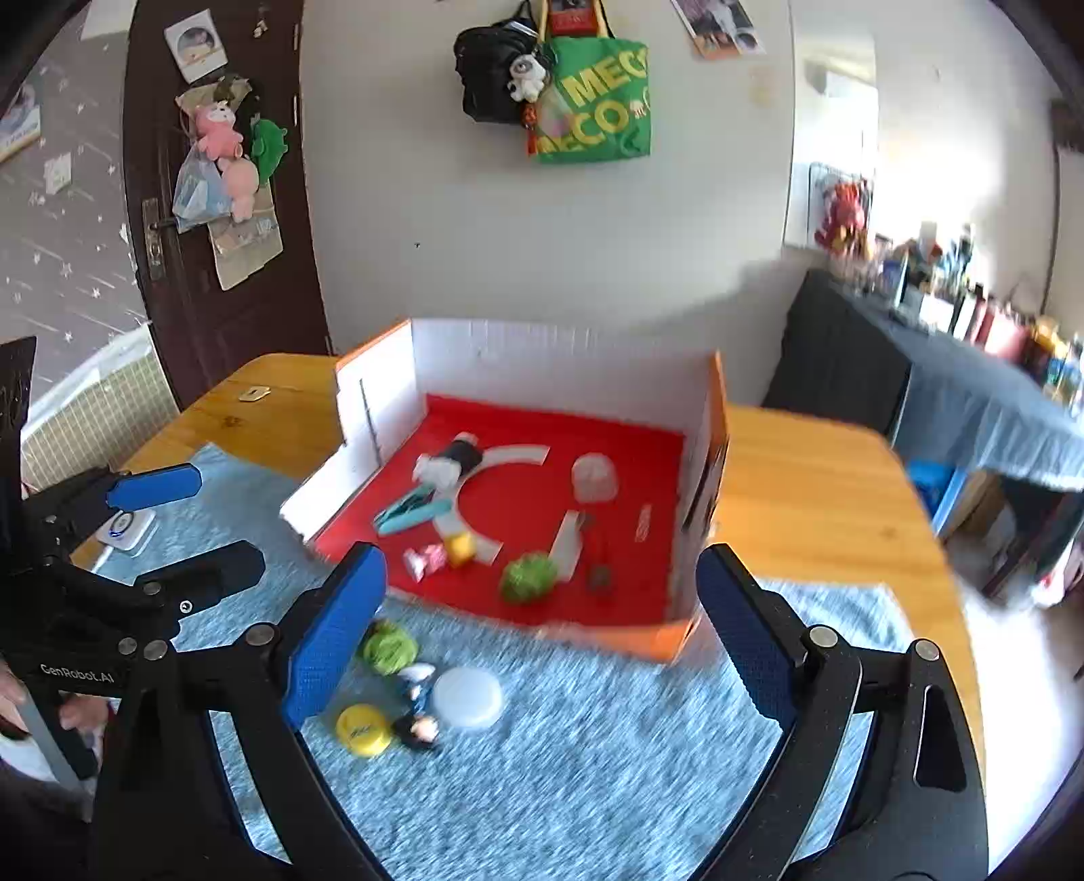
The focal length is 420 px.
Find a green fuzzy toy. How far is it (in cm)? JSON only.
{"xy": [528, 576], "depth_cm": 23.8}
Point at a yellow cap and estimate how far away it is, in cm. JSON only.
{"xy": [363, 729], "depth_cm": 17.1}
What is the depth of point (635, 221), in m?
1.132
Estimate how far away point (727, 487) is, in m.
0.348
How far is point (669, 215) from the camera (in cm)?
109.2
